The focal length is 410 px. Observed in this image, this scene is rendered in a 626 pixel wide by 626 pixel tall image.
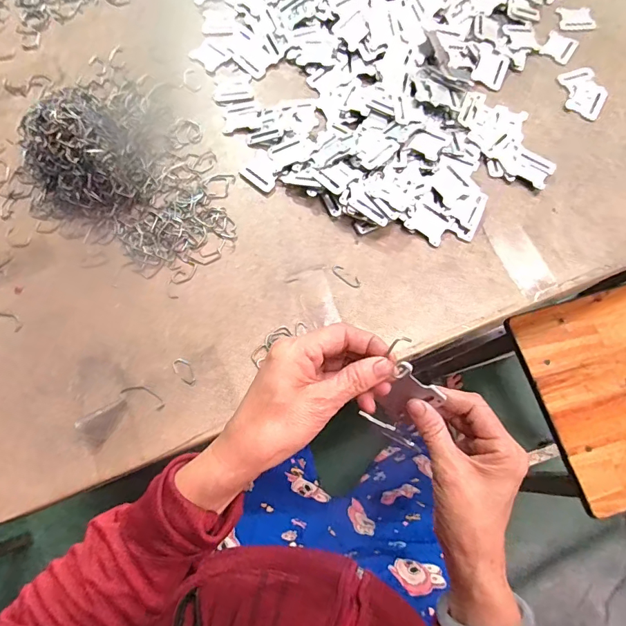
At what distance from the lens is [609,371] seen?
23.66 inches

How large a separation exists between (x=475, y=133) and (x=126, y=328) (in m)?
0.493

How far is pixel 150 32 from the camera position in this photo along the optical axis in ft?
1.940

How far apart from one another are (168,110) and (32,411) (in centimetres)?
40.3

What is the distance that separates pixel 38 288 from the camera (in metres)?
0.481

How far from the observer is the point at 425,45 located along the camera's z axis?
0.550 metres

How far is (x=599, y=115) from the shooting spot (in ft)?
1.782

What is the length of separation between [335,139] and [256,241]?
0.535 feet

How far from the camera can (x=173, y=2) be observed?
60.2 cm

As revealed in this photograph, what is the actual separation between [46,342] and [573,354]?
0.704m

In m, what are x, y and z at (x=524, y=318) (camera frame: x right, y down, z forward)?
(0.327, 0.009, 0.631)

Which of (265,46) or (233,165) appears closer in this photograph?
(233,165)

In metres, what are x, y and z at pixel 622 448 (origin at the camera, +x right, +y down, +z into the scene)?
(0.435, 0.190, 0.573)

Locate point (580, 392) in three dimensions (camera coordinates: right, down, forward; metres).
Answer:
(0.389, 0.116, 0.593)

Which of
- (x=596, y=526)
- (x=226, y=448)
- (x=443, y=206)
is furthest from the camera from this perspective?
(x=596, y=526)

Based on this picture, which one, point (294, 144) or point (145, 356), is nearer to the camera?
point (145, 356)

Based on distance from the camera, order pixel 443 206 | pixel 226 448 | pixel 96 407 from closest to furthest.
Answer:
1. pixel 226 448
2. pixel 96 407
3. pixel 443 206

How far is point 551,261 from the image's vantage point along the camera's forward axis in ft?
1.587

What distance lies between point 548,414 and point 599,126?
1.312 feet

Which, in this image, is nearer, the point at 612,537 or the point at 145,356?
the point at 145,356

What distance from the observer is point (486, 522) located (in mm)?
266

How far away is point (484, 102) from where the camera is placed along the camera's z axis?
0.539 metres

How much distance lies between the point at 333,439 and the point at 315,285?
68.9cm
